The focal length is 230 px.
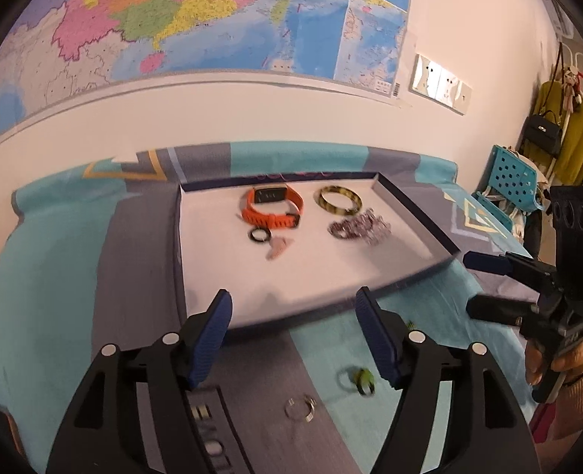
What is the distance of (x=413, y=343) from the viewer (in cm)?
6.8

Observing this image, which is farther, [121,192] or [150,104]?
[121,192]

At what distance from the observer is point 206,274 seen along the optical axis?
0.635ft

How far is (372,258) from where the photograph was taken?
0.241m

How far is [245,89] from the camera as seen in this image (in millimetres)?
278

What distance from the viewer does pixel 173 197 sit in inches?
10.63

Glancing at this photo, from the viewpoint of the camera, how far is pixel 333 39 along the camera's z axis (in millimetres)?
257

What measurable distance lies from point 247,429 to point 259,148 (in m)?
0.342

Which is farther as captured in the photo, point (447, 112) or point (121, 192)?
point (447, 112)

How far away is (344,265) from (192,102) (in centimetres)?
29.1

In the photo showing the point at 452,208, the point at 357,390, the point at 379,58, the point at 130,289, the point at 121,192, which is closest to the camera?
the point at 357,390

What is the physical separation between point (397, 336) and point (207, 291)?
15.3 centimetres

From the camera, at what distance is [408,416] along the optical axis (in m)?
0.040

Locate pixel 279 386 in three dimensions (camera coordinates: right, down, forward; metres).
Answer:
(-0.008, 0.103, 0.135)

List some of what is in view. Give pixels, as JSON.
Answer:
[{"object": "cloth", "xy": [58, 276]}]

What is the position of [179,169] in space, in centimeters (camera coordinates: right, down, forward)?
(-16.2, -9.7, 29.8)

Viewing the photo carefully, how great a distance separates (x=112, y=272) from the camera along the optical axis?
0.172m

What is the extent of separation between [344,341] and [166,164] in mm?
312
